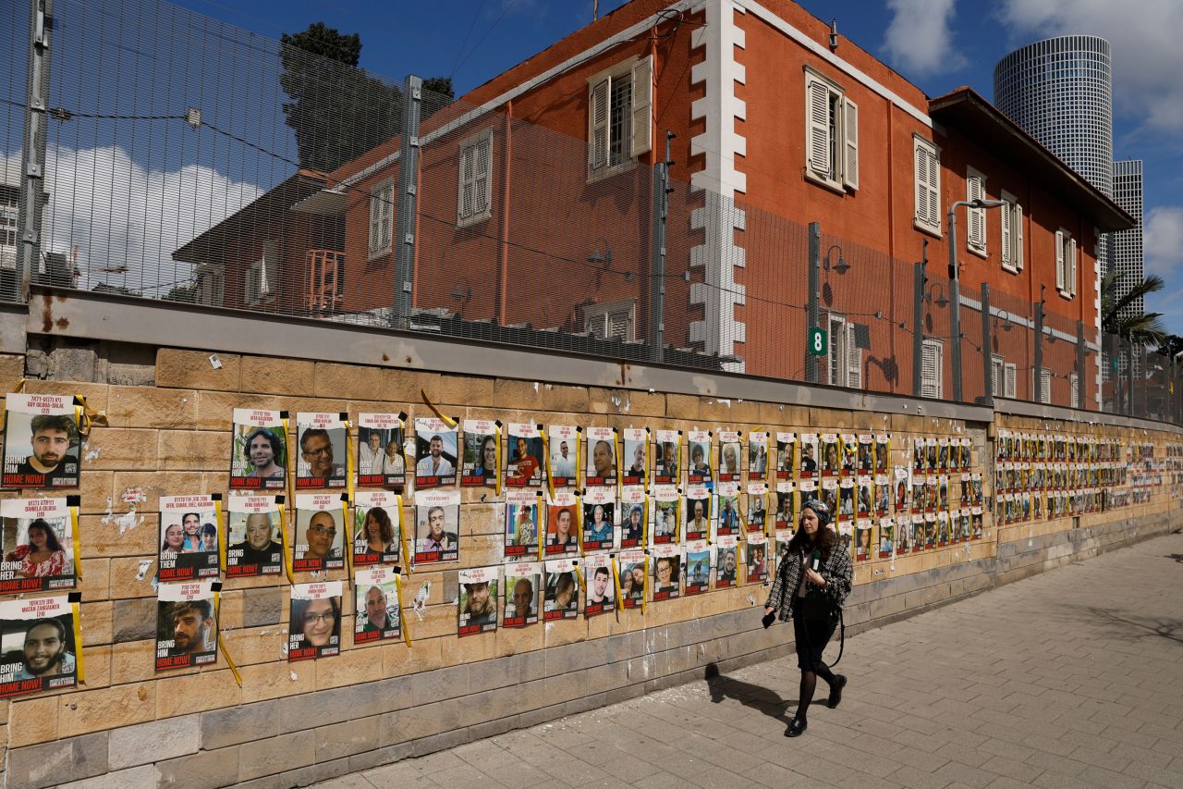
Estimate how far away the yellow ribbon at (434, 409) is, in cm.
530.9
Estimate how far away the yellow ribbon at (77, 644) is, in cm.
394.7
